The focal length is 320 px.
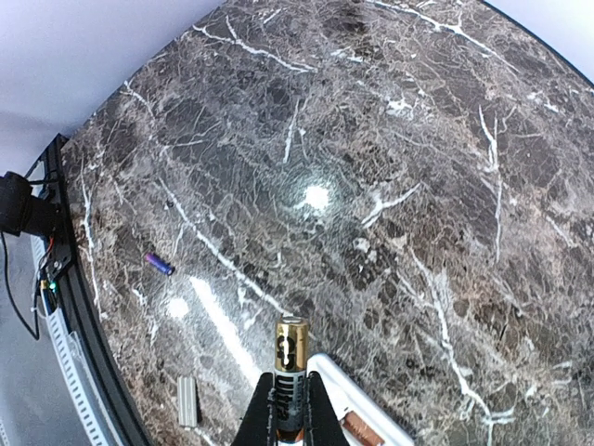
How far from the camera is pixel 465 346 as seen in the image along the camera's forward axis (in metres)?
0.240

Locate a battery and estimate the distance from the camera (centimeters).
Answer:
(290, 357), 8.7 centimeters

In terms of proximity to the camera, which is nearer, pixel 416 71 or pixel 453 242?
pixel 453 242

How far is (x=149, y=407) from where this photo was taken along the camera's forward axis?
12.25 inches

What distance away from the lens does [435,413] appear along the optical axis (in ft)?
0.756

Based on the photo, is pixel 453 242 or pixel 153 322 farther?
pixel 153 322

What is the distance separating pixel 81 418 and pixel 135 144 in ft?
1.367

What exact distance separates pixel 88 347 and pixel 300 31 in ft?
1.757

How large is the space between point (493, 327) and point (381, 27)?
0.382m

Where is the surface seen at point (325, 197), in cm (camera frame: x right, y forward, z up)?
(3.7, 31.8, 2.7)

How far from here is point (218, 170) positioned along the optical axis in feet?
1.203

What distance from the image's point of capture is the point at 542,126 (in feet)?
0.865

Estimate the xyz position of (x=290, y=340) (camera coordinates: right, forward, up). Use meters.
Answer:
(0.001, 0.089, -0.034)

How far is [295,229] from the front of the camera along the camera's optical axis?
318 millimetres

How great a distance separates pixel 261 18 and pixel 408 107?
11.31 inches

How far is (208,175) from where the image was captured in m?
0.370

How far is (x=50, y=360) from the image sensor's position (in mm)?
375

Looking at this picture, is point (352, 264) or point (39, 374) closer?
point (352, 264)
